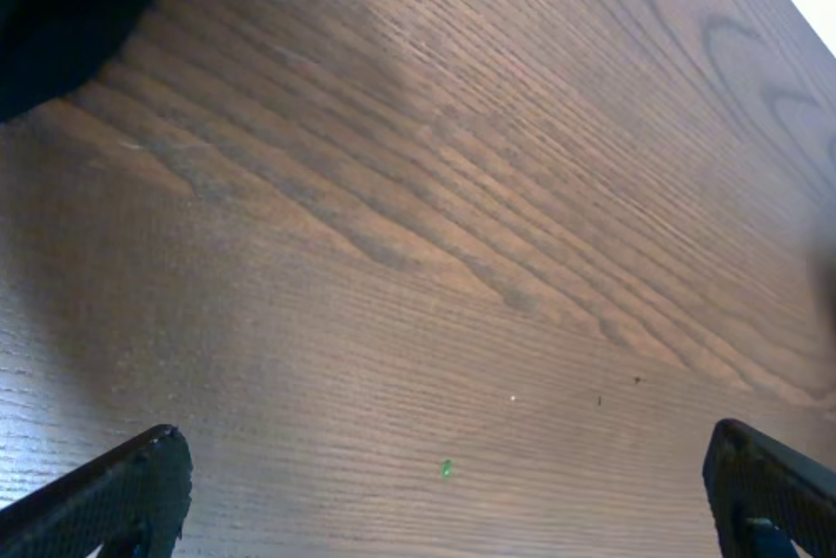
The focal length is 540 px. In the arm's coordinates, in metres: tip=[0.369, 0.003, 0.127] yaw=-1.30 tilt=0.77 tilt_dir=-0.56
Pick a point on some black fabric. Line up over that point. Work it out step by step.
Black fabric: pixel (52, 0)
Where the gripper would land: (223, 353)
Gap right in the image ≈ -0.058 m
Gap up in the image ≈ 0.110 m
Image right, in the arm's axes = (cos(yaw), sin(yaw)) = (cos(-1.30), sin(-1.30)) = (0.267, -0.964)
Image up, in the arm's axes = (-sin(yaw), cos(yaw)) = (0.964, 0.267)
Move = gap right × image right + gap up × image up = -0.058 × (0.267, -0.964) + 0.110 × (0.964, 0.267) = (0.091, 0.085) m
New position = tip + move = (0.369, 0.003) + (0.091, 0.085) = (0.460, 0.088) m
Distance to move = √(0.091² + 0.085²) = 0.125 m
Lined up already (within 0.02 m)? 0.125 ≥ 0.02, so no
